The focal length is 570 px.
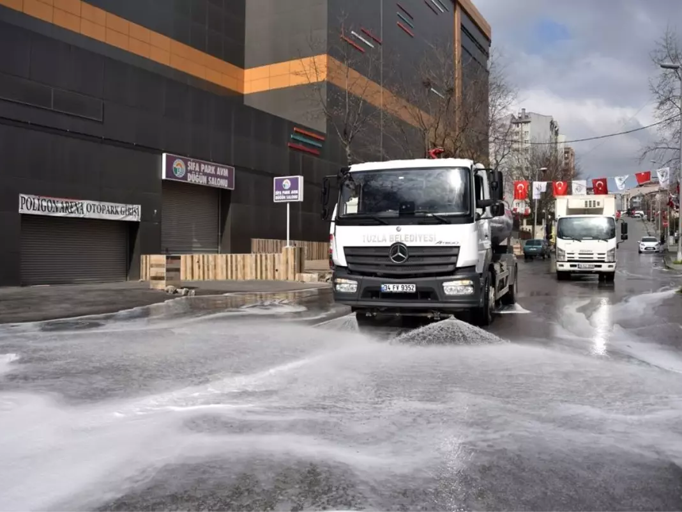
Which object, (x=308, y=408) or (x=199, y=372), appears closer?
(x=308, y=408)

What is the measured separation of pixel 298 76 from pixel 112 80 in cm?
1243

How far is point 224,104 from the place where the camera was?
25075mm

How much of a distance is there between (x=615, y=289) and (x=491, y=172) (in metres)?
10.8

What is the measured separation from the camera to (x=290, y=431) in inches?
166

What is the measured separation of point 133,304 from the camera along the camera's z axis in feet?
44.2

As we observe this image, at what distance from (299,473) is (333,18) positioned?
3009 centimetres

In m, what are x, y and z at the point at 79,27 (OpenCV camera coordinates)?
(-10.07, -8.80, 21.98)

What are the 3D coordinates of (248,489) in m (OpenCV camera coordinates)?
(-0.52, 1.31, 3.22)

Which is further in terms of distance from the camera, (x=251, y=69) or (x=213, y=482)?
(x=251, y=69)

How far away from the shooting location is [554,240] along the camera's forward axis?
76.1ft

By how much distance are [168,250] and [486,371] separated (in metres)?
19.8

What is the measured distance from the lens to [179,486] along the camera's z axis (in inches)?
128

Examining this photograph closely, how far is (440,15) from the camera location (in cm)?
4693

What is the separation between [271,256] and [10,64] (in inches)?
415

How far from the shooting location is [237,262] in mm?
21973

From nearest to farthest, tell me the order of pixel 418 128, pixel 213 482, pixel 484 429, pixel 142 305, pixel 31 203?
pixel 213 482, pixel 484 429, pixel 142 305, pixel 31 203, pixel 418 128

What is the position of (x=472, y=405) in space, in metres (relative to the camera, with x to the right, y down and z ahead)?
(1.13, 1.28, 4.91)

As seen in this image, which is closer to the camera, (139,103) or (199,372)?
(199,372)

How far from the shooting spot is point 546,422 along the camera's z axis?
446 centimetres

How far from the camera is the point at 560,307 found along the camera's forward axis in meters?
12.8

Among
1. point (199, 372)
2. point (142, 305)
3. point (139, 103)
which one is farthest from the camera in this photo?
point (139, 103)

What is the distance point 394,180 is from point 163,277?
10.7m
